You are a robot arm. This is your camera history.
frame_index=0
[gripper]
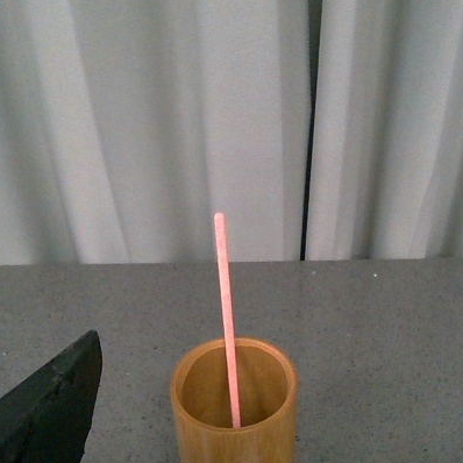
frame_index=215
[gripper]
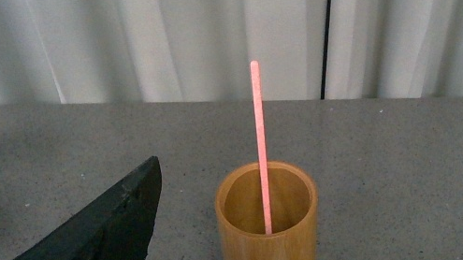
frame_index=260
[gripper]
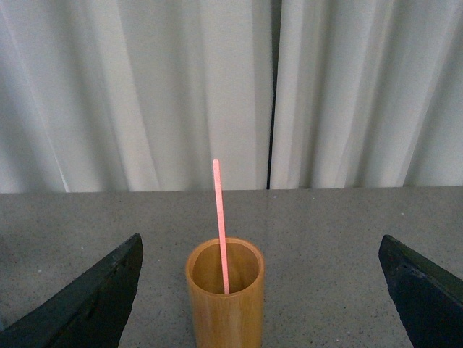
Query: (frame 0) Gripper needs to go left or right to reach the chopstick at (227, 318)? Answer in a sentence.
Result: I'm going with left.
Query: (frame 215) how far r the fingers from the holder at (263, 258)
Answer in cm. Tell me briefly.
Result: 19.6 cm in a straight line.
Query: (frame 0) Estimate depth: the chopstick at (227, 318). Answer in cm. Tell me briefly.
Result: 31.3 cm or so.
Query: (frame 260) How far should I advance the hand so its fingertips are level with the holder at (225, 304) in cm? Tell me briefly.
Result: 9.3 cm from the fingertips.
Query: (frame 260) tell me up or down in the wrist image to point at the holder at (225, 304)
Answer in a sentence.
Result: Shift down, then it points at the holder at (225, 304).
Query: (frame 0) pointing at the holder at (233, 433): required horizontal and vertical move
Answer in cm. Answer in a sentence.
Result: Slide 1.4 cm left and 15.4 cm down.
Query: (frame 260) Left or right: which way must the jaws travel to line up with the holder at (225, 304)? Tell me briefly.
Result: Should be left.
